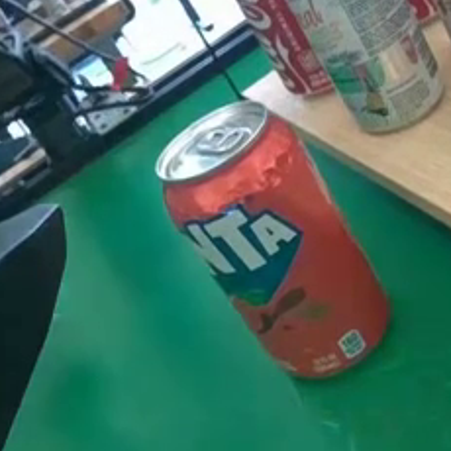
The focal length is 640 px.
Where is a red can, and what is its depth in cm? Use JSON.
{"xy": [277, 242], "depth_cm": 25.3}
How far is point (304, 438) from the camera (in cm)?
27.8
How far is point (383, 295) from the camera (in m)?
0.303
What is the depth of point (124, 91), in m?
0.723
